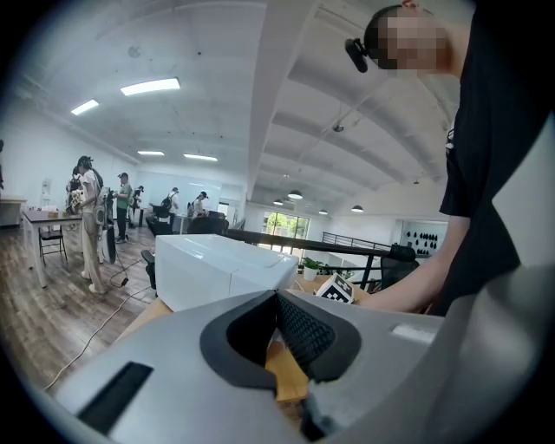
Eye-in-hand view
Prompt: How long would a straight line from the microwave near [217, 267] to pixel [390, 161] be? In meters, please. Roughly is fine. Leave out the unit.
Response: 4.8

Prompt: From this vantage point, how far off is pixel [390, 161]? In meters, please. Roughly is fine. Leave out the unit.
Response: 2.9

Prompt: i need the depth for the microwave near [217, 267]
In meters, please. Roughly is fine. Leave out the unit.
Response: 0.3

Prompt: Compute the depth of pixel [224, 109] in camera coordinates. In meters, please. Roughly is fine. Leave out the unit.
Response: 2.3

